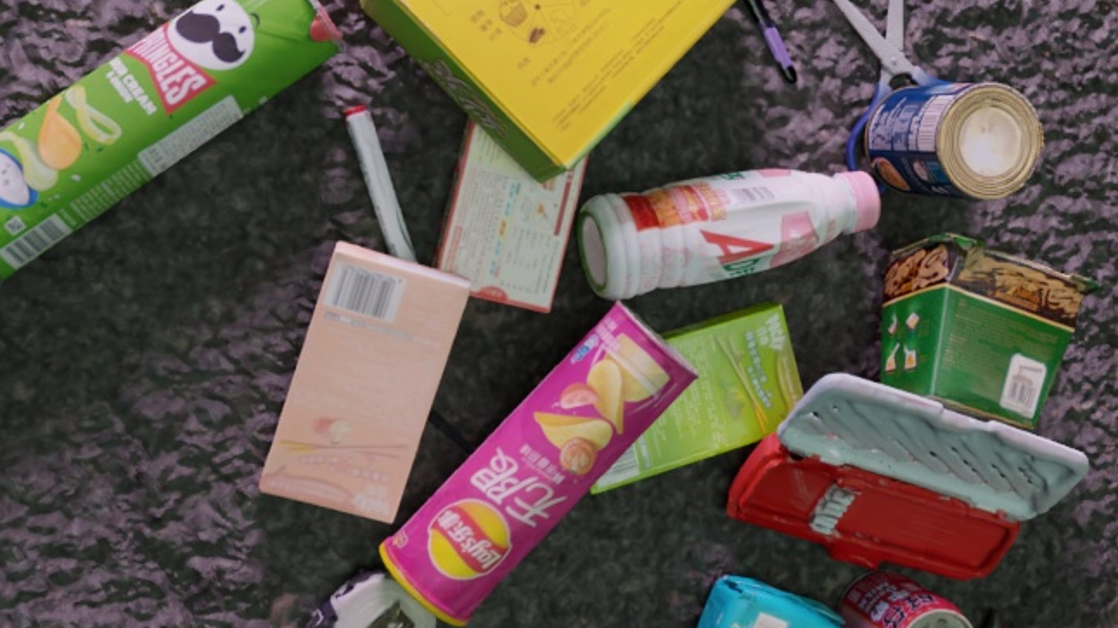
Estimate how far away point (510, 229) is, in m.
0.986
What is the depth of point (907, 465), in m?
1.029
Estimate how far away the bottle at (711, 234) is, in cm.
103.1
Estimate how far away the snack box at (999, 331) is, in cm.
105.0
